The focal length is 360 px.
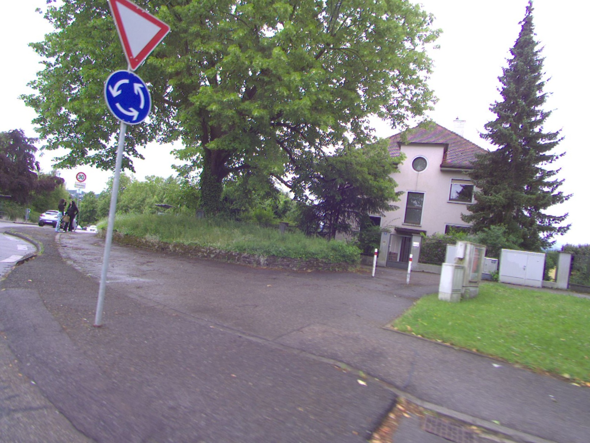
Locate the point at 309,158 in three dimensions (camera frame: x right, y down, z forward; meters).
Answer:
(0.81, -3.33, 20.22)

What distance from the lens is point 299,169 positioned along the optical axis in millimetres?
19299

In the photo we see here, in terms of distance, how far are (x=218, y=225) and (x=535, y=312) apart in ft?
37.8

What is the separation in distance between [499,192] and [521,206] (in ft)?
4.66

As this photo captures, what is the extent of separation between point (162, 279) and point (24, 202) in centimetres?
5538

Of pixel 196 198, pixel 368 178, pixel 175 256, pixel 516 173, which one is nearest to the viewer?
pixel 175 256

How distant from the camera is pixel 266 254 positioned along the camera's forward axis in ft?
39.1

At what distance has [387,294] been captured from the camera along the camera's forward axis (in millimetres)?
9604

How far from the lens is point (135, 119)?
4.43 metres

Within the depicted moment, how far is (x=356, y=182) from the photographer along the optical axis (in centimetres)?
1795

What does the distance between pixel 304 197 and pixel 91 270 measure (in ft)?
43.0

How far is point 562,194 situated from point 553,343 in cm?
1487

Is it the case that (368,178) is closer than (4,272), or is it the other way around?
(4,272)

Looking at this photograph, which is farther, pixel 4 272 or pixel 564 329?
pixel 4 272

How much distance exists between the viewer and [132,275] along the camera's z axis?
8.53m

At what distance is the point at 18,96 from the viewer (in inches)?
513

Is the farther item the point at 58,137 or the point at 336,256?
the point at 58,137

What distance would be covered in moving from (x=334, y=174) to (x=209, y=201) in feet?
20.7

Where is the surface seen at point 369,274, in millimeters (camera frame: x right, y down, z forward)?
(2624, 1820, 12800)

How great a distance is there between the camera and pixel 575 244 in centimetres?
3164

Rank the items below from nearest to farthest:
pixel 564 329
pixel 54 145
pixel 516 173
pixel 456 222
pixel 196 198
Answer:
1. pixel 564 329
2. pixel 54 145
3. pixel 516 173
4. pixel 196 198
5. pixel 456 222

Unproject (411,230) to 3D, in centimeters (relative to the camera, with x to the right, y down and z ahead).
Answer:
(769, 61, 2412)

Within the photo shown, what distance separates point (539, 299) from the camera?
415 inches
